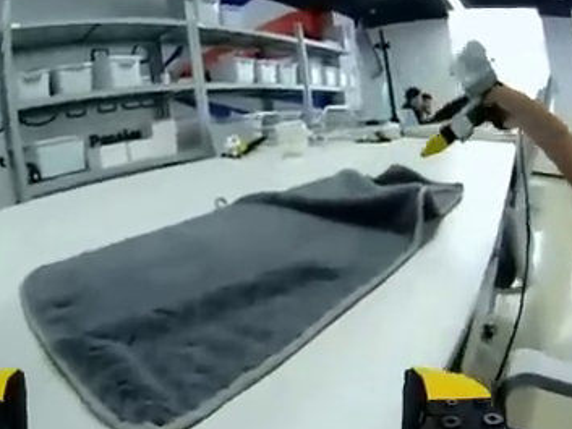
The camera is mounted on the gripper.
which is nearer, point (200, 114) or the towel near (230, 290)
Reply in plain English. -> Comparing point (200, 114) with the towel near (230, 290), the nearer to the camera is the towel near (230, 290).
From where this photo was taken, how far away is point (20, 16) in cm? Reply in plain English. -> Measured from the camera, point (20, 16) is 184 centimeters away.
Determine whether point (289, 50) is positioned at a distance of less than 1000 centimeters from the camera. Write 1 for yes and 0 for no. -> 1
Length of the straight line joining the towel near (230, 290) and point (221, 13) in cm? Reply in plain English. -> The distance from the towel near (230, 290) to point (221, 13) is 324 centimeters.
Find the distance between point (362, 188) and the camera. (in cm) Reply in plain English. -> Measured from the camera, point (362, 188) is 62 centimeters away.
